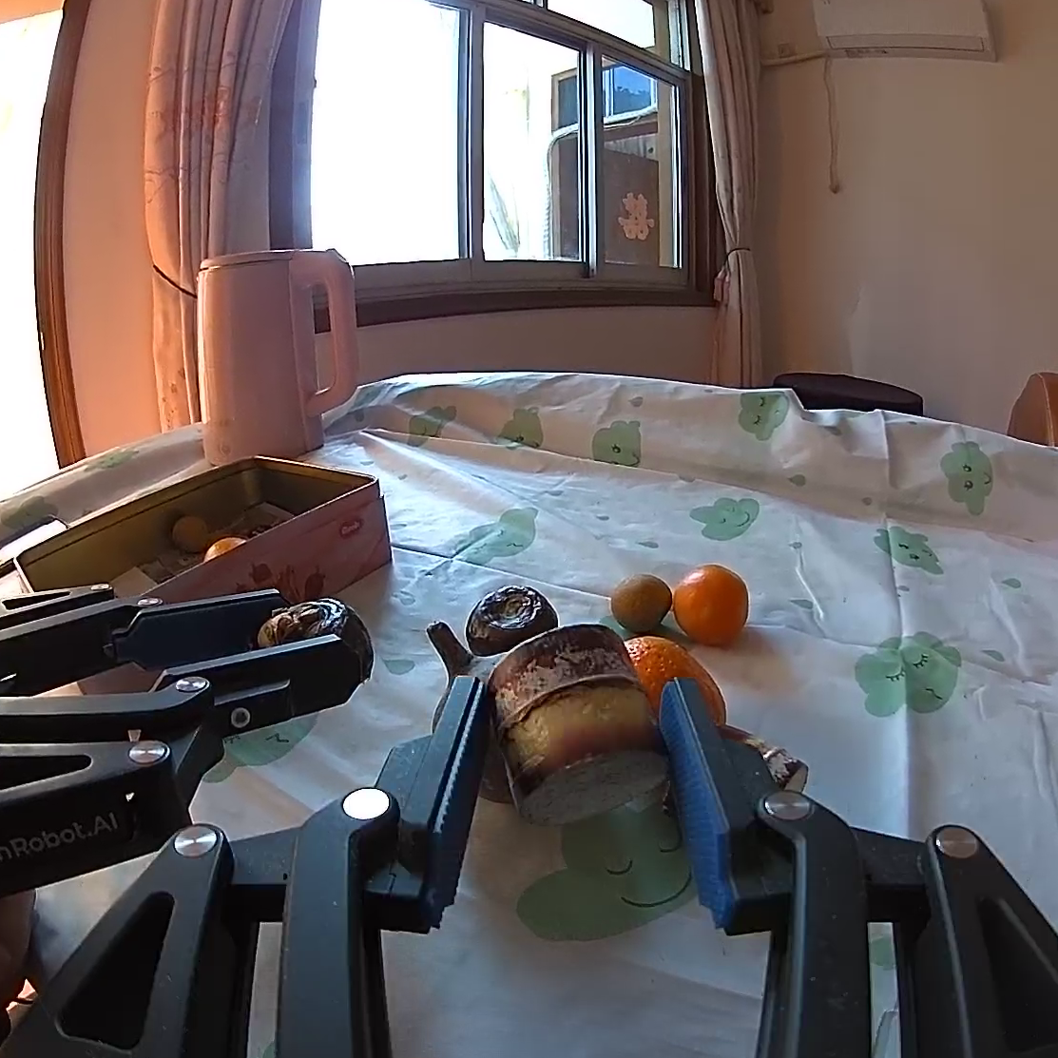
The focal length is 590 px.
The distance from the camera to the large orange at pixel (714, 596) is 241 millimeters.
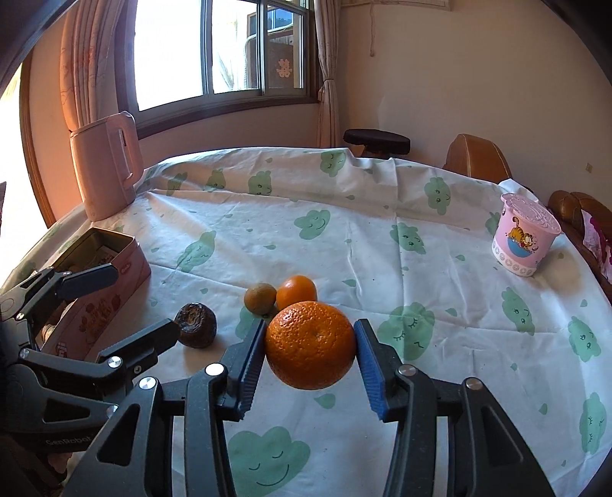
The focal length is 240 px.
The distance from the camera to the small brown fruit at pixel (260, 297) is 185 millimeters.
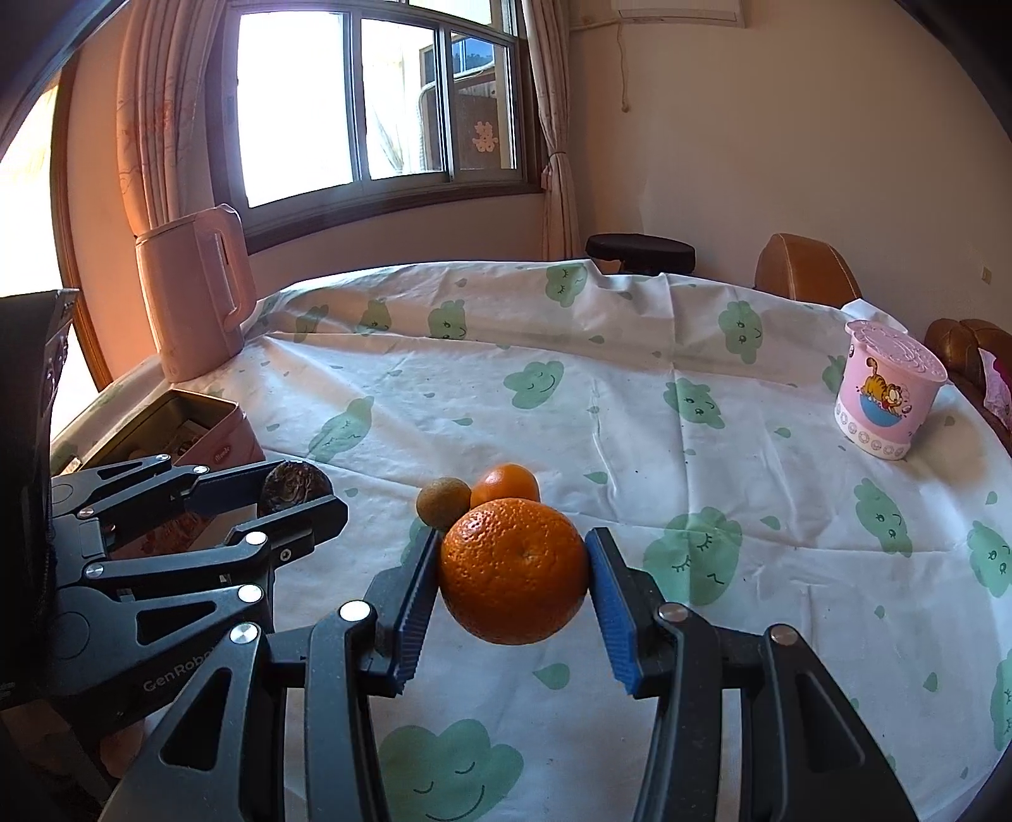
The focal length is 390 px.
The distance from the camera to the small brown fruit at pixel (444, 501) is 181 millimeters.
